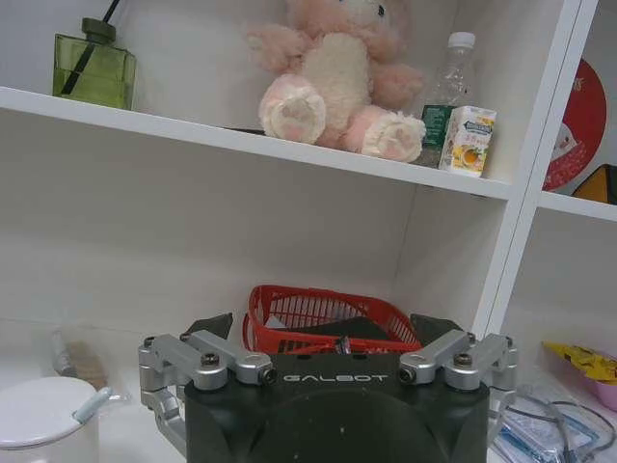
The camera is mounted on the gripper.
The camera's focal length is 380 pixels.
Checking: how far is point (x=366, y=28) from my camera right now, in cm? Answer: I'd estimate 48.5 cm.
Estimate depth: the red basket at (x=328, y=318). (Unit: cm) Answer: I'd say 66.2 cm.
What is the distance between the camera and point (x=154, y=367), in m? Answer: I'd say 0.155 m.
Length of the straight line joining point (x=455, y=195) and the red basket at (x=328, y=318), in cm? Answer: About 29.7 cm, straight-line.
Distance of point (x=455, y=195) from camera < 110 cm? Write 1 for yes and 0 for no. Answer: 1
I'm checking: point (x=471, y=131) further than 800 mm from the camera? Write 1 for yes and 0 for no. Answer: 0
